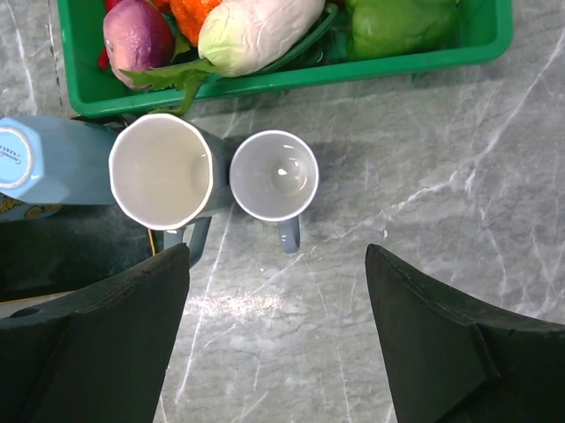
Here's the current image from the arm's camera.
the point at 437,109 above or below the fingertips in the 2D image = above
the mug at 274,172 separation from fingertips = 20 cm
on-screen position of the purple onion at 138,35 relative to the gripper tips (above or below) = above
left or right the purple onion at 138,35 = left
